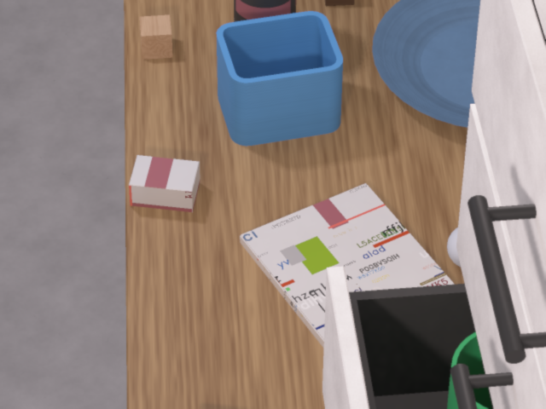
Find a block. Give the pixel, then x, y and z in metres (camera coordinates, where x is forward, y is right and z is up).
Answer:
(155, 37), at (2.144, -0.124, 0.177)

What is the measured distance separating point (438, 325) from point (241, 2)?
783 millimetres

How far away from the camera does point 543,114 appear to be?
1.068 m

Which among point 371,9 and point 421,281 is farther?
point 371,9

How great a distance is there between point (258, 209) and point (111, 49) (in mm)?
1176

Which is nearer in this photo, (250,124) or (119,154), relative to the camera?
(250,124)

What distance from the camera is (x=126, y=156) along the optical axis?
2058mm

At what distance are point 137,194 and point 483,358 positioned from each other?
2.471ft

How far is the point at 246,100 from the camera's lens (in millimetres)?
2025

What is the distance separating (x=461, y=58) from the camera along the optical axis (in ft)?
7.091

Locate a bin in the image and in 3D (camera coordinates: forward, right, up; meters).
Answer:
(281, 94), at (2.030, 0.009, 0.110)

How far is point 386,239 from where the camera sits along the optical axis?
1963 mm

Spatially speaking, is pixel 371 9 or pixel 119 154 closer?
pixel 371 9

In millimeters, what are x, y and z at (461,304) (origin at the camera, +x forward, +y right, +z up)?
(1400, 130, -69)

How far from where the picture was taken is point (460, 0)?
221.3 centimetres

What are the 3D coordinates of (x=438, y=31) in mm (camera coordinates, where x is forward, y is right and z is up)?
(2191, 179, 186)

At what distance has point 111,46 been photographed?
3.138 metres

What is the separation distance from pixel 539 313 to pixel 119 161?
1.885 m

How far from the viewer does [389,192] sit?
2023mm
